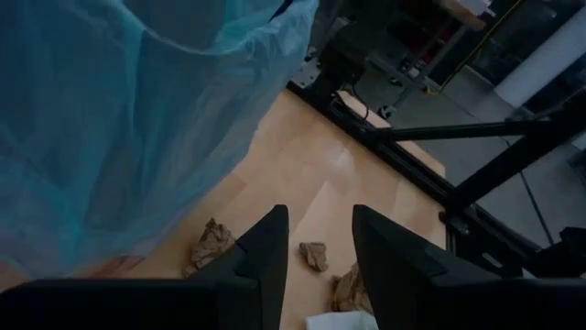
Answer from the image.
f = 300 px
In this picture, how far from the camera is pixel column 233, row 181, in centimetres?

Approx. 39.3 centimetres

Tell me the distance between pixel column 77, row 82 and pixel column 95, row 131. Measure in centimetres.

Approx. 1.9 centimetres

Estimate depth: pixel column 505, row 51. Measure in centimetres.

Approx. 445.5 centimetres

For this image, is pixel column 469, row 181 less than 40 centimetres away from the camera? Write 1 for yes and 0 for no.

0

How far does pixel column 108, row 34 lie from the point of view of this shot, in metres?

Approx. 0.101 metres

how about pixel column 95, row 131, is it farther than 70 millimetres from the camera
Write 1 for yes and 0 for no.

1

